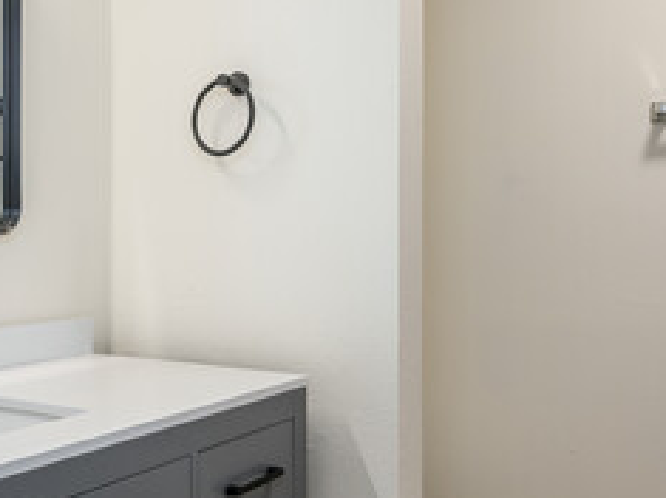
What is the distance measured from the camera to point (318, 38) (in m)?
1.96

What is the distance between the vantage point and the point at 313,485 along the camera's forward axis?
78.2 inches

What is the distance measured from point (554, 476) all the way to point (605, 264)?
0.60 m

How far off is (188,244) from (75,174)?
12.6 inches

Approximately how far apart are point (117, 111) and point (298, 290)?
669 millimetres

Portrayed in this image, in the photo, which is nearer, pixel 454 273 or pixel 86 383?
pixel 86 383

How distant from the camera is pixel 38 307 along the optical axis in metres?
2.03

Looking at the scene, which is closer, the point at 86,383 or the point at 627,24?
the point at 86,383

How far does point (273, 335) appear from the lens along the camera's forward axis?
79.9 inches

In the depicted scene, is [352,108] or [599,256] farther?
[599,256]

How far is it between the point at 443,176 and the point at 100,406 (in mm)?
1488

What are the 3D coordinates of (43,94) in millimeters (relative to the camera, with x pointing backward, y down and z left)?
(-2039, -352, 659)

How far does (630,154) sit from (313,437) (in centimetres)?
117

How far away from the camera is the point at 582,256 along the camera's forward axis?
102 inches

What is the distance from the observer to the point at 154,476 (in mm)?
1438

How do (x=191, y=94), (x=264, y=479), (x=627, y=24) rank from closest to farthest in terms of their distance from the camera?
(x=264, y=479), (x=191, y=94), (x=627, y=24)

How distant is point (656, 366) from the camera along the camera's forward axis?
8.28 feet

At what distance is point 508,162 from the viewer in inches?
105

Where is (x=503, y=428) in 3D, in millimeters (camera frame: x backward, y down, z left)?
(-2707, 504, -466)

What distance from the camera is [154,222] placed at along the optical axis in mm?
2182

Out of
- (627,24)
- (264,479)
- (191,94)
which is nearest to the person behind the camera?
(264,479)

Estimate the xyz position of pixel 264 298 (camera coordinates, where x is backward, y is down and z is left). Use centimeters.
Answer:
(-204, 11, 15)

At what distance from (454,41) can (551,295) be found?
776mm
